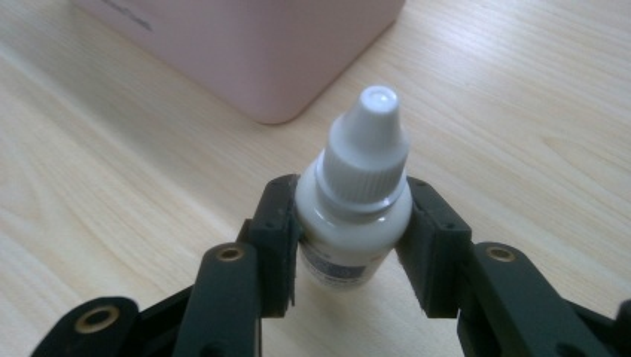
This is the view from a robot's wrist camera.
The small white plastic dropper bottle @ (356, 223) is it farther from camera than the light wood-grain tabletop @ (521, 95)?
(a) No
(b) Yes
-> a
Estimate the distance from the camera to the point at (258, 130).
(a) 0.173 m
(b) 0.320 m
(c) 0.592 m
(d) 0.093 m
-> a
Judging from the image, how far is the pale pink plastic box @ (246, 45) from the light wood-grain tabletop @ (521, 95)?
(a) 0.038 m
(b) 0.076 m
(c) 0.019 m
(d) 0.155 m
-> d
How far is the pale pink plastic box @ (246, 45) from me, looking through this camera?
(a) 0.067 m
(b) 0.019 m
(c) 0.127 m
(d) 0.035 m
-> c
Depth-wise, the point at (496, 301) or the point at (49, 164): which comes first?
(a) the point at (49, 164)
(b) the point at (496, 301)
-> b
